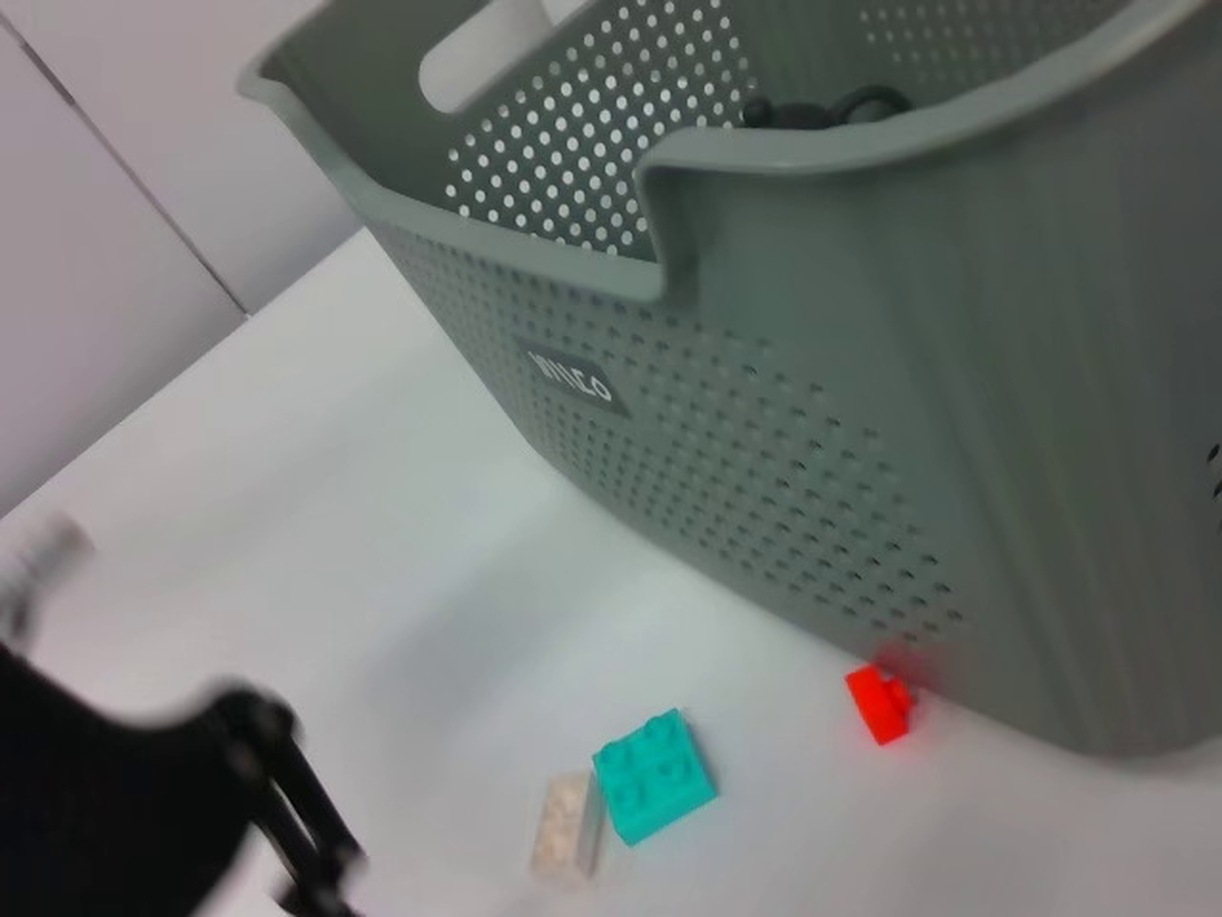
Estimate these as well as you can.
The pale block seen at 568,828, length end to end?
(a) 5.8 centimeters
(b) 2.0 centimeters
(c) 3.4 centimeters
c
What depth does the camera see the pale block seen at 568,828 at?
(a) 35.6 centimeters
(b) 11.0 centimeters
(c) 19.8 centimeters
a
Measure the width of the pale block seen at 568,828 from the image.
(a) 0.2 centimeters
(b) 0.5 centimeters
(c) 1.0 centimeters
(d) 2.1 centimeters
d
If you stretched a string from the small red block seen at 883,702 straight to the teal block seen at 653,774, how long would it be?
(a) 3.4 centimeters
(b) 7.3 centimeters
b
